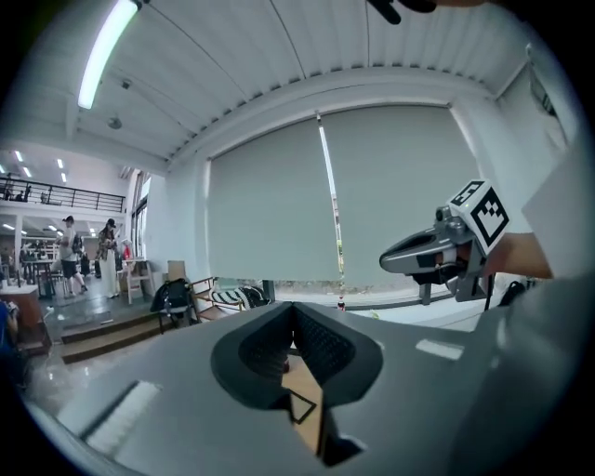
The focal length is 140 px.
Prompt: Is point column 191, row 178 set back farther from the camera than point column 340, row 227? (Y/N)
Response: Y

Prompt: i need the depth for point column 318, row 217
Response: 1.36 metres

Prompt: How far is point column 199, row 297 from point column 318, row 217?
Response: 1.49 metres

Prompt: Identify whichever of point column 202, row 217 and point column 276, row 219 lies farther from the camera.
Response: point column 202, row 217

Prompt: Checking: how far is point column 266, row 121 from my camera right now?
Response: 1.45 metres

